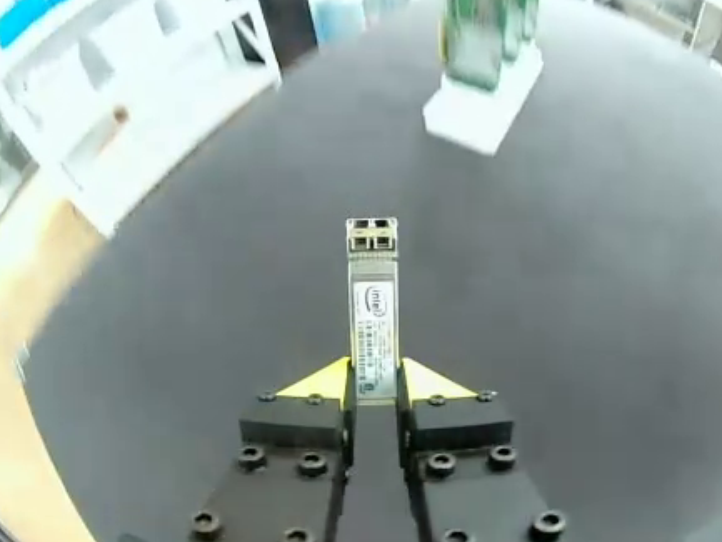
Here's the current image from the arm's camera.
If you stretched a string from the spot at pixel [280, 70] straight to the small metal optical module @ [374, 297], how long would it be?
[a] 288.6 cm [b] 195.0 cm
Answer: b
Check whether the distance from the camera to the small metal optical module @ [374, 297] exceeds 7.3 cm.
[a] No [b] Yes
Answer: b
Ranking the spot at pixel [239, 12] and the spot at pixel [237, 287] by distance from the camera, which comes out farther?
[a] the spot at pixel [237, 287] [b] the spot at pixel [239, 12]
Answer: b
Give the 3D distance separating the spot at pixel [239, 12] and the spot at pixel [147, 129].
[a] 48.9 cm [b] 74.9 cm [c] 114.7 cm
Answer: b
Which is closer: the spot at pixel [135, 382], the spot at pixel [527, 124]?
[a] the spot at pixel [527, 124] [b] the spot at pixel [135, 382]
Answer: b
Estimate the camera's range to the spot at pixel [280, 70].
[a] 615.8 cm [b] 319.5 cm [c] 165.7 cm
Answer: c
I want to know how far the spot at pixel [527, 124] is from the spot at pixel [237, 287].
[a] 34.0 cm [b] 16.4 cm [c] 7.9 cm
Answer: a
